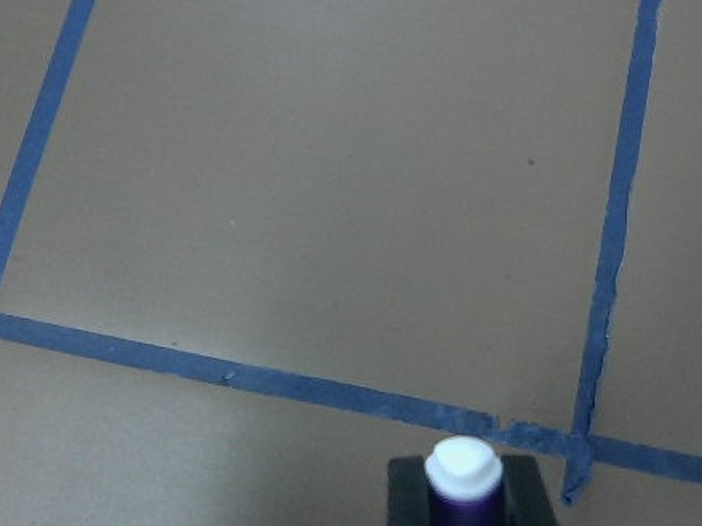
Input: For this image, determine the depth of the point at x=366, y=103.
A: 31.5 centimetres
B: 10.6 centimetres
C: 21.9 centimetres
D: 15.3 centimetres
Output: A: 31.5 centimetres
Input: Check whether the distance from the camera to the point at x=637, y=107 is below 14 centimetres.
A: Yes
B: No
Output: B: No
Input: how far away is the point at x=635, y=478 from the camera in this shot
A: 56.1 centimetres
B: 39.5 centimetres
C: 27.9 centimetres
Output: C: 27.9 centimetres
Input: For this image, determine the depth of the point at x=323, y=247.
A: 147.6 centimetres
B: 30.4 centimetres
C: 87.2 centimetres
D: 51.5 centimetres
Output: B: 30.4 centimetres
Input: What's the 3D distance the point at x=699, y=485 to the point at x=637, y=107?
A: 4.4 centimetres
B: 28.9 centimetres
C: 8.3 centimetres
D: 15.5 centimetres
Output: D: 15.5 centimetres
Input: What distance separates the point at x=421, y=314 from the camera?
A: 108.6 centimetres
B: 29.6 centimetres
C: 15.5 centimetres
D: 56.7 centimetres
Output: B: 29.6 centimetres
